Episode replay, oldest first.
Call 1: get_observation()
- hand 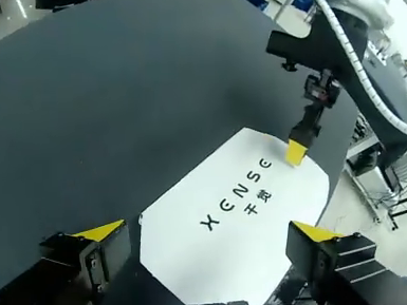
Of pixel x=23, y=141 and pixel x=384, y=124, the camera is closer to pixel x=23, y=141.
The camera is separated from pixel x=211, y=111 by 37 centimeters.
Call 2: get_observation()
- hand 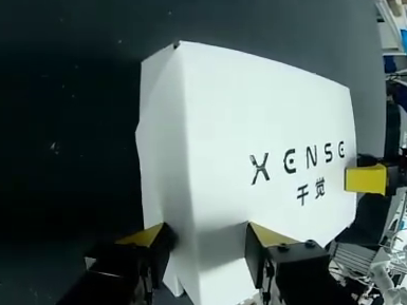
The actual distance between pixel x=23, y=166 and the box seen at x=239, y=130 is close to 12 centimeters.
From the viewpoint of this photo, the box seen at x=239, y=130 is 11 centimeters away.
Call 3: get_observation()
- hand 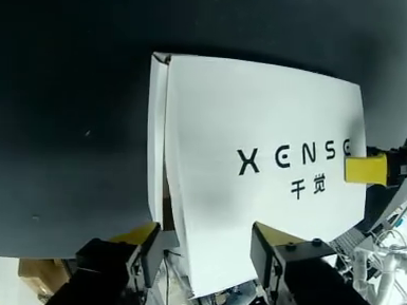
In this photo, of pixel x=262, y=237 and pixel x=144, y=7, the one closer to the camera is pixel x=262, y=237.
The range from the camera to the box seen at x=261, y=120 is 13 centimeters.
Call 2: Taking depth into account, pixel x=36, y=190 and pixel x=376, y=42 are 73 centimeters apart.
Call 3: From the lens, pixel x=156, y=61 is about 12 centimeters away.
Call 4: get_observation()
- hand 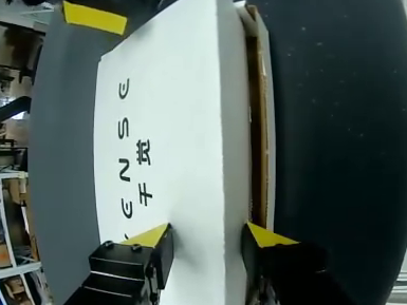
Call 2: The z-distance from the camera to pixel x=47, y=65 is 10 centimeters.
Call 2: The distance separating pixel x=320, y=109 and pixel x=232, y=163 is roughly 10 centimeters.
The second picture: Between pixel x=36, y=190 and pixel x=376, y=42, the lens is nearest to pixel x=36, y=190.
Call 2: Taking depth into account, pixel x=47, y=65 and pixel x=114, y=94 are 5 centimeters apart.
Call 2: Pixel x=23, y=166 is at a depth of 10 centimeters.
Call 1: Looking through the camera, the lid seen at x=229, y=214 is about 30 centimeters away.
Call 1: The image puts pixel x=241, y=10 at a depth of 58 centimeters.
